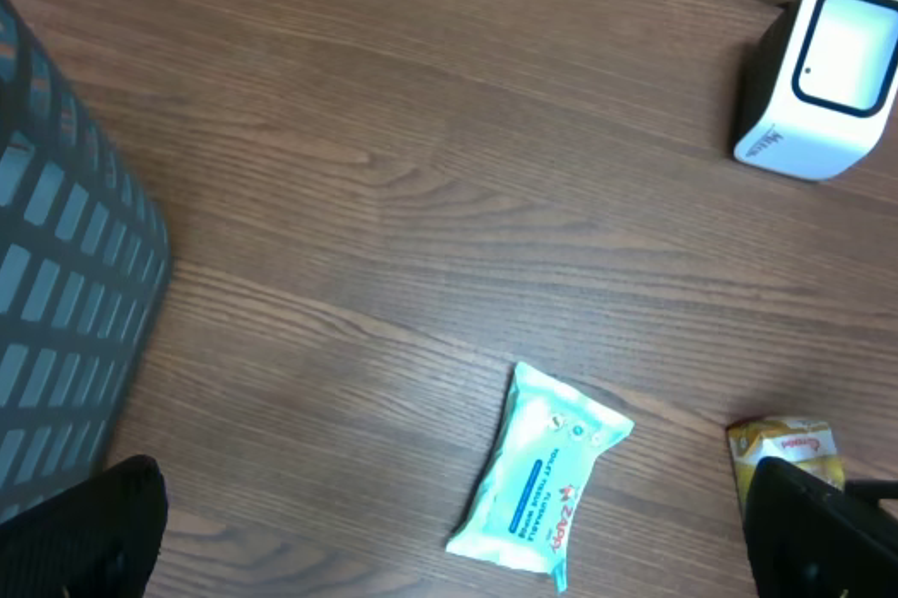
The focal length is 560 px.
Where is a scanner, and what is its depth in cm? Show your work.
Position in the image: (825, 77)
Endpoints: (755, 55), (892, 102)
Span in the image = √((892 - 755)² + (102 - 55)²) = 145 px
Actual span ≈ 10.5 cm
Depth = focal length × actual span / span in the image = 560 × 10.5 / 145 = 40.6 cm
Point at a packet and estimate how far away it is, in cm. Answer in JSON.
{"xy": [543, 475], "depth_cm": 36.6}
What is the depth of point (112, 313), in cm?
31.5
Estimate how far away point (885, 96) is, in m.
0.403
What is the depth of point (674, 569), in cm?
38.5
